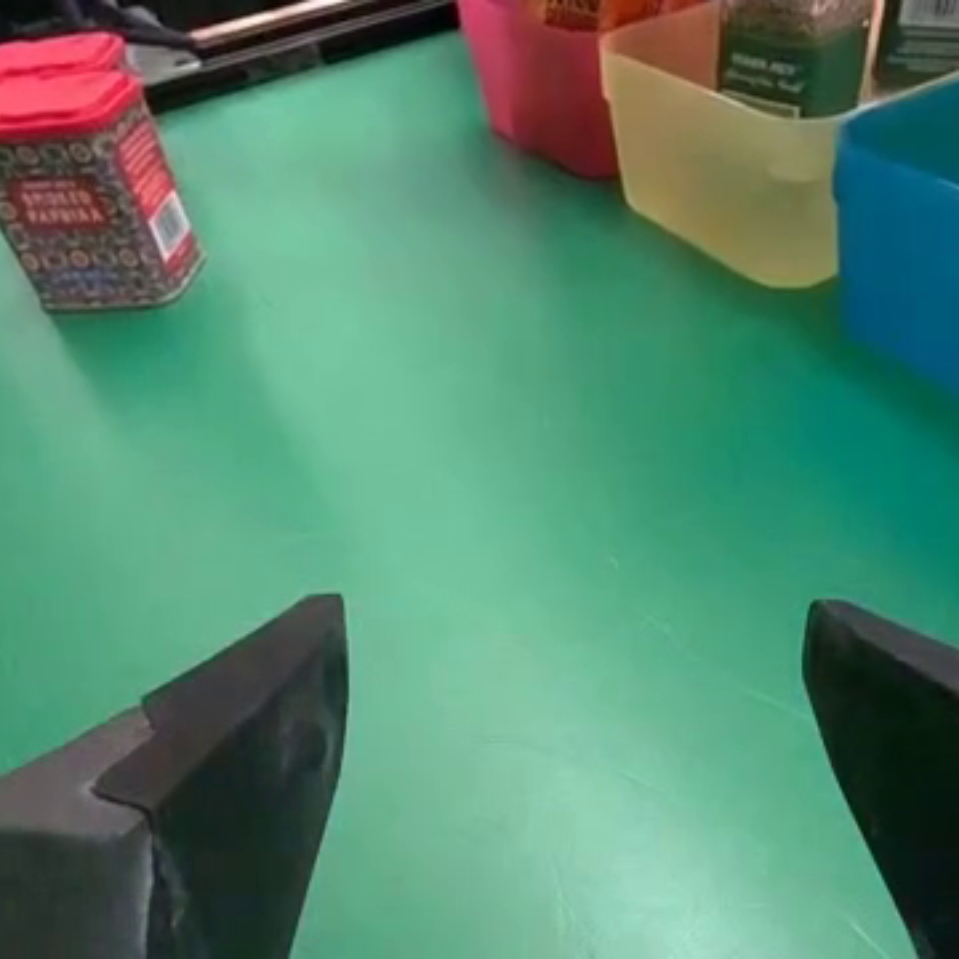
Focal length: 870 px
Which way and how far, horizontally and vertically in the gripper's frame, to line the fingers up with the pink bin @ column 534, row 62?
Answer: Right 2mm, up 98mm.
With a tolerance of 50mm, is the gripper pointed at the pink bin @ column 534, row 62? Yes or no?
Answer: No.
